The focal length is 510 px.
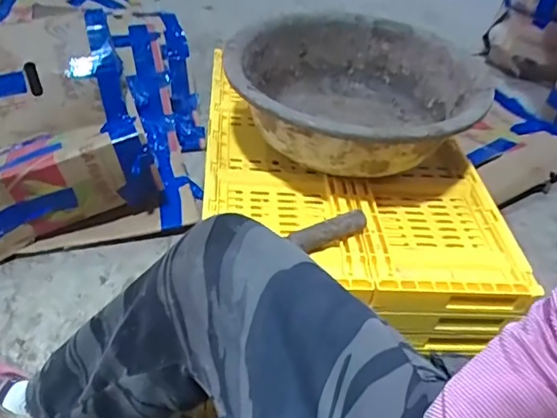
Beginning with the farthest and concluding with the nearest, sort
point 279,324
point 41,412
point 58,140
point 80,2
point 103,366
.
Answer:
point 80,2 → point 58,140 → point 41,412 → point 103,366 → point 279,324

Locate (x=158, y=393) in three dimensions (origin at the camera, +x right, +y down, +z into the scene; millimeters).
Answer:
(-116, 178, 492)

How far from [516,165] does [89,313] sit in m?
0.985

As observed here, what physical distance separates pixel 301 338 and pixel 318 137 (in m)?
0.286

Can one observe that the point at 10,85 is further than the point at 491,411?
Yes

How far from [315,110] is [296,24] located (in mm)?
150

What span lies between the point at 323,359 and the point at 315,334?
1.9 centimetres

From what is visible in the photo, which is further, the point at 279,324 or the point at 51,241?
the point at 51,241

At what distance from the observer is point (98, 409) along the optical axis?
0.540 m

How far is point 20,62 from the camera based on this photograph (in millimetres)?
1024

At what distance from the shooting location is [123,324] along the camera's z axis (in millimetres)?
492

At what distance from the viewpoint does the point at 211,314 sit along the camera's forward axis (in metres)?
0.406

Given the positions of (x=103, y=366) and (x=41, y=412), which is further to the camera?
(x=41, y=412)

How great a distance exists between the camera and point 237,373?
1.285 ft

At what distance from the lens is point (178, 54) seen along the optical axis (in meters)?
1.226

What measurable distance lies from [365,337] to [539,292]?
0.989ft

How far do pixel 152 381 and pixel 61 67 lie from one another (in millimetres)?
775

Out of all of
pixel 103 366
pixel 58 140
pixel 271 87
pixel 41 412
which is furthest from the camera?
pixel 58 140

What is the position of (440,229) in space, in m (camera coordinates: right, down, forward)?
(0.208, 0.026, 0.671)

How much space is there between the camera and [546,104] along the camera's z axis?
1426 mm

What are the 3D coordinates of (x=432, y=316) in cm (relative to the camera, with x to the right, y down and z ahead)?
(17.8, 12.5, 60.6)

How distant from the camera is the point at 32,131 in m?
1.025

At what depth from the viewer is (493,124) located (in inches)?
48.57
